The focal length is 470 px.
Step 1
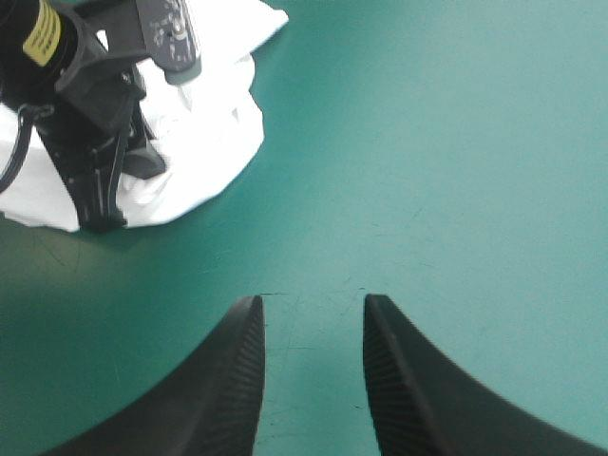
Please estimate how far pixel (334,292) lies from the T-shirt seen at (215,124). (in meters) 0.176 m.
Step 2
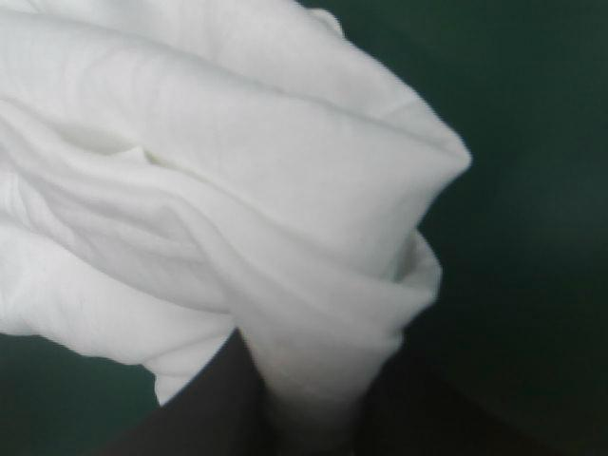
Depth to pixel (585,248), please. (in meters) 0.087 m.
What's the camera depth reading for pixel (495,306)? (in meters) 0.100 m.
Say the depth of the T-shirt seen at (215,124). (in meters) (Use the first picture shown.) 0.406 m.
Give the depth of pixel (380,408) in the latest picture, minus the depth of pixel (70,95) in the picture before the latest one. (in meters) -0.188 m.
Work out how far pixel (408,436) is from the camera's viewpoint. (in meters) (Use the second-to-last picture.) 0.075 m.
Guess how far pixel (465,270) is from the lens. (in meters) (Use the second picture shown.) 0.103 m.
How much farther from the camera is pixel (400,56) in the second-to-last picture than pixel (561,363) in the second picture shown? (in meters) 0.361 m.
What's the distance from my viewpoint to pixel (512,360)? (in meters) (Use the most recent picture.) 0.099 m.
